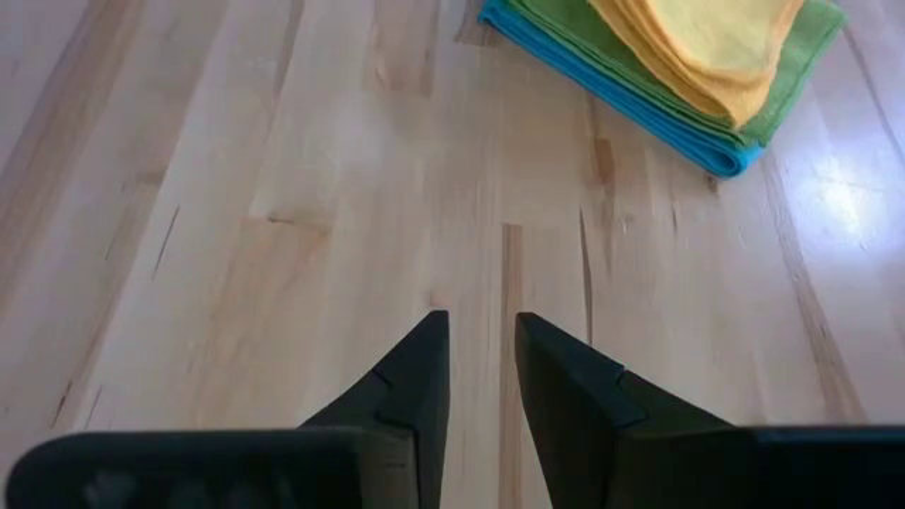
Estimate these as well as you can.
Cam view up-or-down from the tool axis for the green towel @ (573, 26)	Up
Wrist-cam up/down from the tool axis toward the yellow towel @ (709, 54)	Up
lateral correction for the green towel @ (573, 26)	6.4 centimeters right
